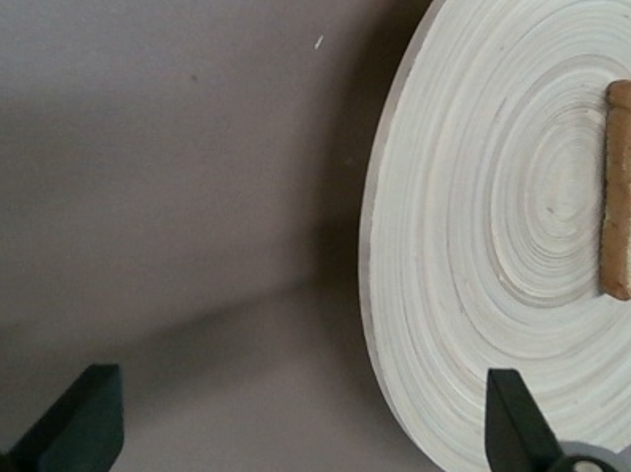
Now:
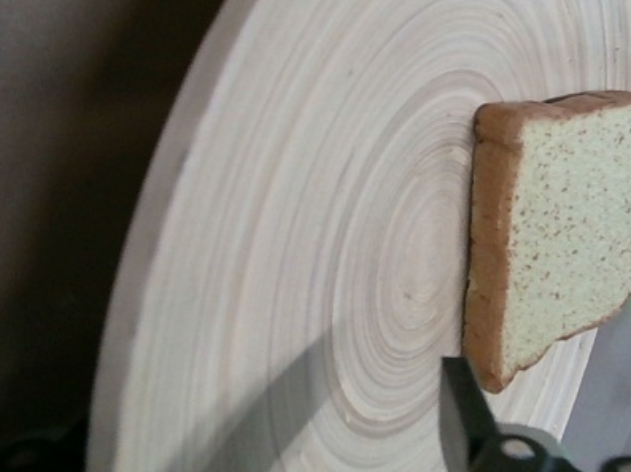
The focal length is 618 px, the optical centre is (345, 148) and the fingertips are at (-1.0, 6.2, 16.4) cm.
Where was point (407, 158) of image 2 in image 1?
[548, 110]
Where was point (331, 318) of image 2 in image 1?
[490, 205]
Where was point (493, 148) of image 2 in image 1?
[620, 111]
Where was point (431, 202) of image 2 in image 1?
[569, 146]
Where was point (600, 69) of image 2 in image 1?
out of view
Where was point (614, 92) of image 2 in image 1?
out of view
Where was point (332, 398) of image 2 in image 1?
[490, 257]
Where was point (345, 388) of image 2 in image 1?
[499, 256]
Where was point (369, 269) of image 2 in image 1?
[518, 181]
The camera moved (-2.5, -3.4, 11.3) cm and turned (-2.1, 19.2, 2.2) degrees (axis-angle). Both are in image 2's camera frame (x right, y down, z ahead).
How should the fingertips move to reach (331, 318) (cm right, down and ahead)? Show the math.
In image 1: (490, 205)
Lens distortion: small
With the camera's turn undone = (490, 205) rotated by (2.1, -19.2, -2.2) degrees = (282, 180)
Shift in y = 180 − 318 = -138 px
Pixels from centre = 180 − 148 = 32 px
Depth = (focal length × move down − pixels from centre × move ahead) ÷ shift = (618 × (-3.4) − 32 × 11.3) ÷ (-138) = (-2101.2 − 361.6) ÷ (-138) = -2462.8 ÷ (-138) = 17.8 cm
Right of the camera = (x − centre x) × depth ÷ focal length = (331 − 345) × 17.8 ÷ 618 = -0.4 cm
Down from the camera = (y − centre y) × depth ÷ focal length = (318 − 148) × 17.8 ÷ 618 = 4.9 cm
Offset = (right, down, depth) − fingertips = (-0.4, 4.9, 17.8) − (-1.0, 6.2, 16.4) = (0.6, -1.3, 1.4) cm
Would closing now pinch that exact spot? maybe
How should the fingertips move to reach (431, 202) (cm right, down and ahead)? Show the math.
In image 1: (569, 146)
Lens distortion: small
With the camera's turn undone = (569, 146) rotated by (2.1, -19.2, -2.2) degrees = (352, 120)
Shift in y = 120 − 202 = -82 px
Pixels from centre = 120 − 148 = -28 px
Depth = (focal length × move down − pixels from centre × move ahead) ÷ shift = (618 × (-3.4) − (-28) × 11.3) ÷ (-82) = (-2101.2 − (-316.4)) ÷ (-82) = -1784.8 ÷ (-82) = 21.8 cm
Right of the camera = (x − centre x) × depth ÷ focal length = (431 − 345) × 21.8 ÷ 618 = 3.0 cm
Down from the camera = (y − centre y) × depth ÷ focal length = (202 − 148) × 21.8 ÷ 618 = 1.9 cm
Offset = (right, down, depth) − fingertips = (3.0, 1.9, 21.8) − (-1.0, 6.2, 16.4) = (4.0, -4.3, 5.4) cm
Would closing now pinch that exact spot? no
